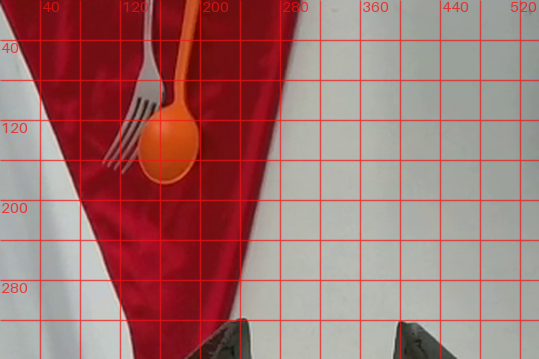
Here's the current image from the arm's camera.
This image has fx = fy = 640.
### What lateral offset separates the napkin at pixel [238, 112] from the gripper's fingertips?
1.8 in left

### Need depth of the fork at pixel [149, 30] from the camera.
14.2 in

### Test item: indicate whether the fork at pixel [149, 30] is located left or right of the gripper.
Left

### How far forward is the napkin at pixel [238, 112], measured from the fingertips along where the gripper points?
7.6 in

